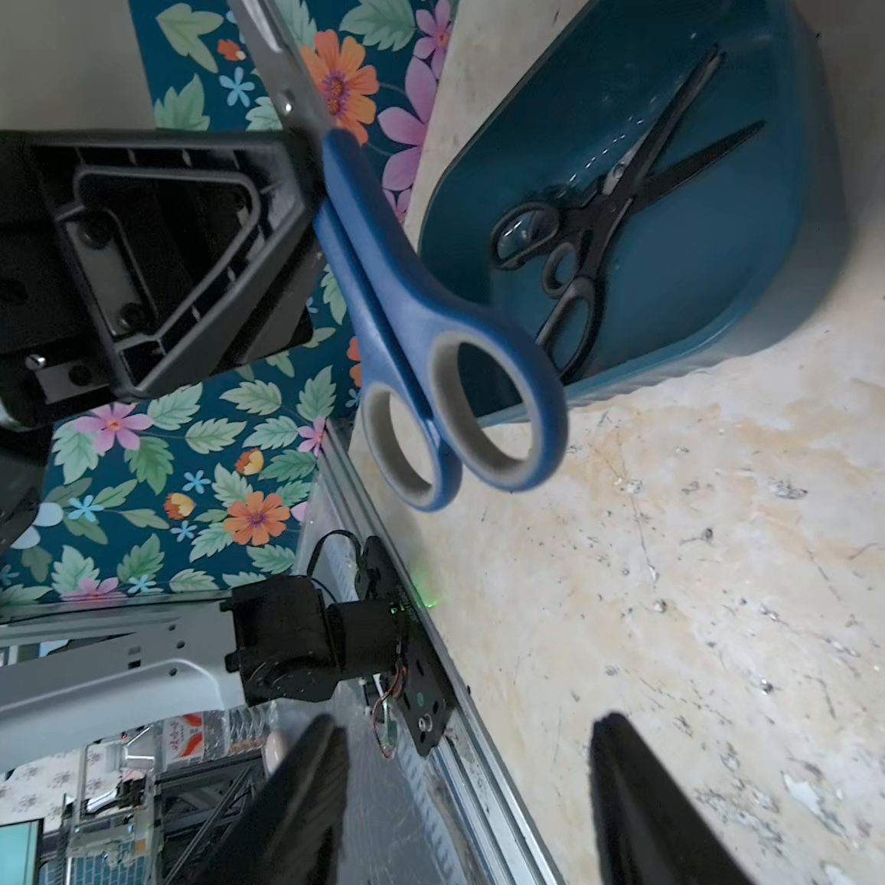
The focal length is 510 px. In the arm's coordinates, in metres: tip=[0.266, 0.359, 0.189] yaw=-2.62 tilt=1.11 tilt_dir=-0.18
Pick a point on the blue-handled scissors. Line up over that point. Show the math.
Blue-handled scissors: pixel (434, 350)
Going straight down, the gripper lands at: (852, 643)
Offset right in the picture ≈ 0.009 m (as if seen from straight overhead; perspective puts the point's pixel left of the landing spot)
Offset up in the picture ≈ 0.066 m
Picture right, in the arm's axes = (cos(yaw), sin(yaw)) = (cos(-2.62), sin(-2.62)) = (-0.867, -0.498)
Picture up, in the arm's axes = (-sin(yaw), cos(yaw)) = (0.498, -0.867)
Move = offset right · picture right + offset up · picture up = 0.009 · (-0.867, -0.498) + 0.066 · (0.498, -0.867) = (0.025, -0.062) m
New position = tip + move = (0.266, 0.359) + (0.025, -0.062) = (0.291, 0.297) m
Distance to move = √(0.025² + (-0.062)²) = 0.067 m
Lined up already (within 0.02 m)? 0.067 ≥ 0.02, so no
